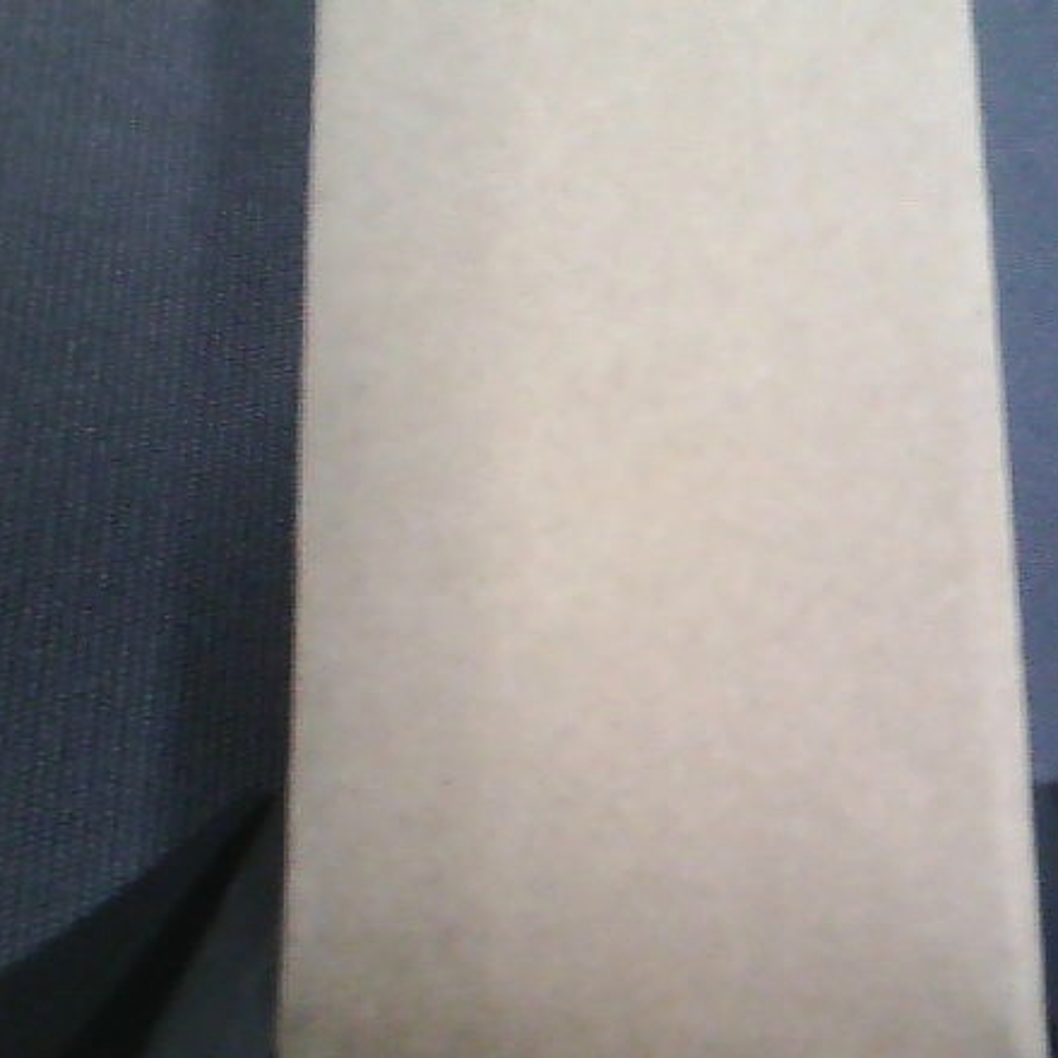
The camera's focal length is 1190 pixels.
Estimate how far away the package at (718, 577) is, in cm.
8.2
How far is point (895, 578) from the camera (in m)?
0.080
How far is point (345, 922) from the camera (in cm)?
7.7
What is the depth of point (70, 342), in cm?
24.1
